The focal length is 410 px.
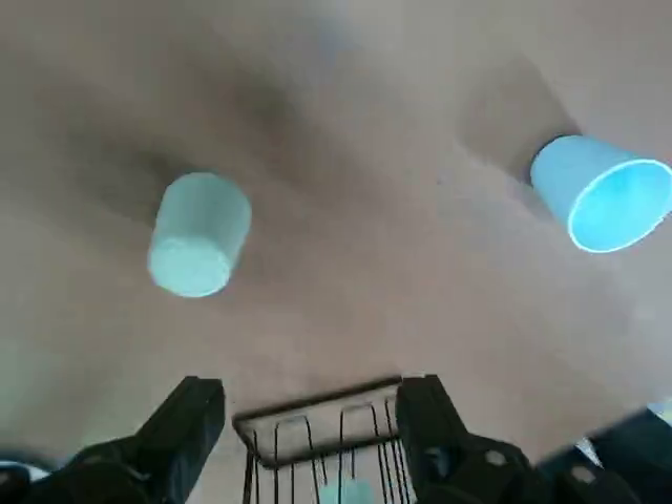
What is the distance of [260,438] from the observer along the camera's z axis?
0.54m

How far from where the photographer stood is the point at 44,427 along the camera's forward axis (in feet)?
1.62

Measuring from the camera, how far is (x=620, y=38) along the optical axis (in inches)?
12.01

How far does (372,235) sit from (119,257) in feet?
0.77

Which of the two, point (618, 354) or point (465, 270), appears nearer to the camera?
point (465, 270)

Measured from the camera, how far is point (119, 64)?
11.05 inches

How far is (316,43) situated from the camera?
0.29 m

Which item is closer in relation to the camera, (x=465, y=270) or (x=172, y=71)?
(x=172, y=71)

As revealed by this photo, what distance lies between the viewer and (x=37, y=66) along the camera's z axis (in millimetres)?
277

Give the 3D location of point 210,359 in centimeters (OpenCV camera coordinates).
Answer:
(-14.5, 11.6, 45.6)

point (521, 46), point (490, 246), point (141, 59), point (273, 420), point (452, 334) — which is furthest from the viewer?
point (273, 420)

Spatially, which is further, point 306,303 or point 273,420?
point 273,420

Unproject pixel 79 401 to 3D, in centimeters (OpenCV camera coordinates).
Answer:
(-30.7, 17.2, 47.5)

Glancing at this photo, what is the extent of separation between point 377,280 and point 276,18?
249 millimetres

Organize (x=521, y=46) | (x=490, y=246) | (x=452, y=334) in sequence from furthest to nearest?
(x=452, y=334), (x=490, y=246), (x=521, y=46)

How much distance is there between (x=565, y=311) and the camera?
47.2 centimetres

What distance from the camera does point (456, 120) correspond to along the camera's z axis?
32.8 centimetres

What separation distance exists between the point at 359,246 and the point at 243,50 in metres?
0.19

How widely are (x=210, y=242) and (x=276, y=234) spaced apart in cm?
9.5

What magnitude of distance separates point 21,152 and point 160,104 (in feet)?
0.38

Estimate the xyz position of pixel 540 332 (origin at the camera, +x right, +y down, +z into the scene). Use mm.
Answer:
(243, 92, 488)

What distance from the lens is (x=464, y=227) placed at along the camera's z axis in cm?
39.0

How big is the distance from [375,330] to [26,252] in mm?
344
